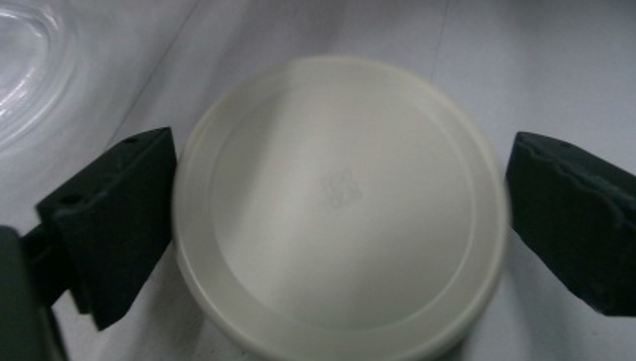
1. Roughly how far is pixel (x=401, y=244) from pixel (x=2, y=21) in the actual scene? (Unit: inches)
around 6.3 inches
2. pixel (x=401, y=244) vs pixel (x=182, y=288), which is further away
pixel (x=182, y=288)
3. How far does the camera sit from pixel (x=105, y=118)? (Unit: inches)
around 4.4 inches
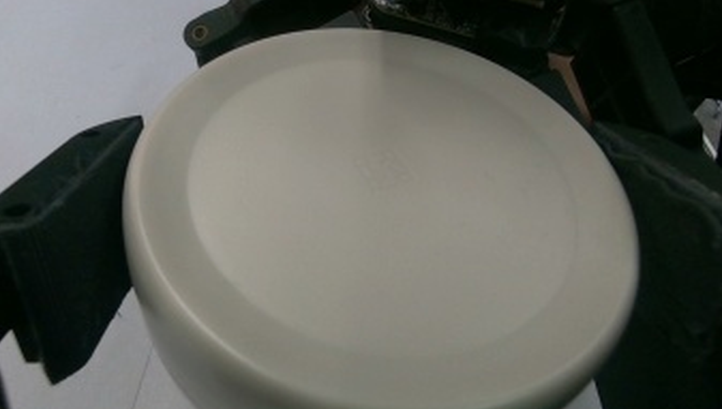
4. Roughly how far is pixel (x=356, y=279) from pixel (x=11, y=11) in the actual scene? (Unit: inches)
around 16.2 inches
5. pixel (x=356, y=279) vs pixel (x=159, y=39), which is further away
pixel (x=159, y=39)
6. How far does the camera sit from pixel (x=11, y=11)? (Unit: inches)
around 13.1 inches
